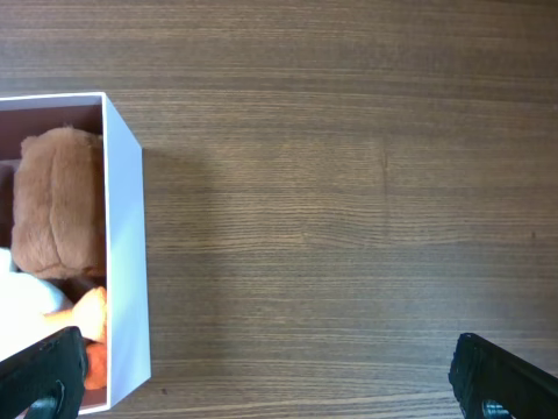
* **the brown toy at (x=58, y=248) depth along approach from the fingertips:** 12.9 centimetres
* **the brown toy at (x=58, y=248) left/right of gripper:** Left
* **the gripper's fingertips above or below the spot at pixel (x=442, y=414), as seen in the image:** Above
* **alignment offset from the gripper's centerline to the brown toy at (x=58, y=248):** 13.6 centimetres to the left / 4.8 centimetres down
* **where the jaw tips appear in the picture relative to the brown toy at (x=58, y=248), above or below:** Below
